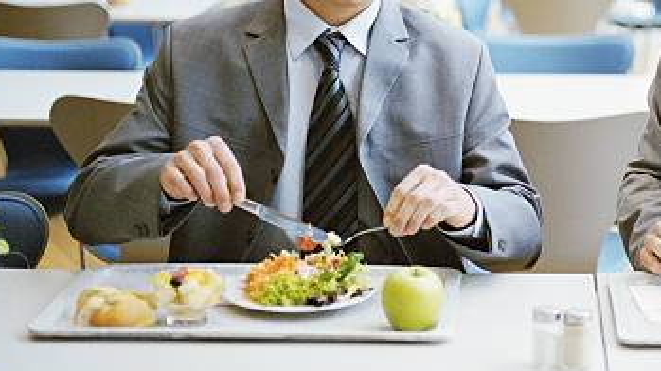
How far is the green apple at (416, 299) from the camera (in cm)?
203.7
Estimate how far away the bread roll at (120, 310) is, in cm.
203.9
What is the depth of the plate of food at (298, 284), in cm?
214.5
